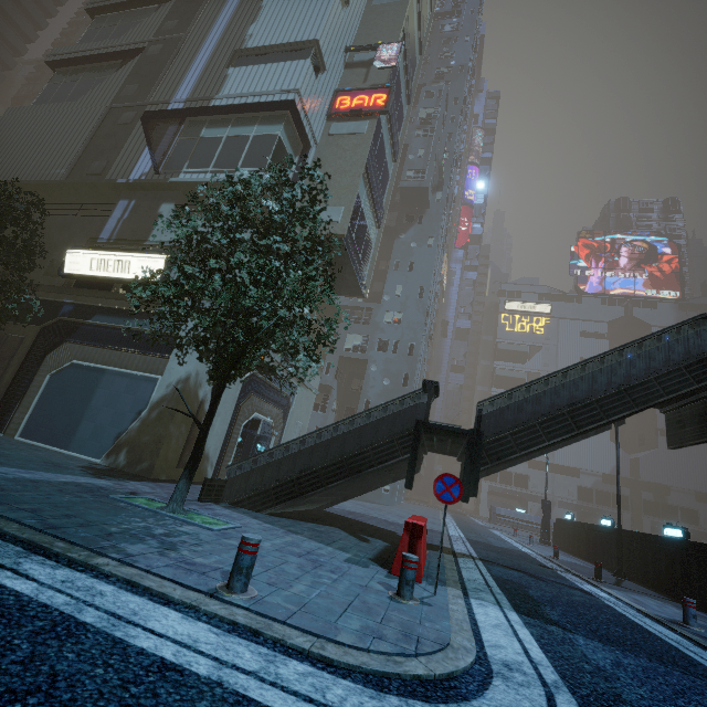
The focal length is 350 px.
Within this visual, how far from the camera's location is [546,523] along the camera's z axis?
25.7m

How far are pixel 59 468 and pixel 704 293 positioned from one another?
10636 centimetres

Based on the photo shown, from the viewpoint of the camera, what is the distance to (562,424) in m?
8.65

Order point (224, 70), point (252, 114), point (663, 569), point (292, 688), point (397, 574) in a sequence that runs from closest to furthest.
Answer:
point (292, 688)
point (397, 574)
point (663, 569)
point (252, 114)
point (224, 70)

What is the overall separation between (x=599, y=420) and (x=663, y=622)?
4.48 m

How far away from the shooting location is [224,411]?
1448 cm

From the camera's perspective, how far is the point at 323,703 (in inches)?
96.0

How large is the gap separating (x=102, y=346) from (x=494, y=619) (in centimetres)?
1523

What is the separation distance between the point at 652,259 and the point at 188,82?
92062 millimetres

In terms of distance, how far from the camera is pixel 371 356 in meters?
33.2

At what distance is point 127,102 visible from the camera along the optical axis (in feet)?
65.5

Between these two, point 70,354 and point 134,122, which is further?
point 134,122

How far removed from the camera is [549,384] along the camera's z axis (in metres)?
9.12

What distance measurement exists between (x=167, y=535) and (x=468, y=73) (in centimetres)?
5757

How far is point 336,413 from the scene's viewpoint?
118ft

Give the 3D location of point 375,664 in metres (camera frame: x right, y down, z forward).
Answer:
(0.19, 2.70, 3.07)

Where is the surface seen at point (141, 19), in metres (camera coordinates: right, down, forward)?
(-14.90, -23.53, 24.89)

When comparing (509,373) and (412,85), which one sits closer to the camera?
(412,85)

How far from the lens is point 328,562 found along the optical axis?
19.7ft

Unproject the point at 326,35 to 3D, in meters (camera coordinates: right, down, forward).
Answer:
(-1.45, -17.06, 18.98)

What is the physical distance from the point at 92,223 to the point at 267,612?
770 inches

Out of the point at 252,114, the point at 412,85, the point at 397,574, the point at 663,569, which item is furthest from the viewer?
the point at 412,85

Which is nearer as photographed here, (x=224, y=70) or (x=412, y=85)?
(x=224, y=70)
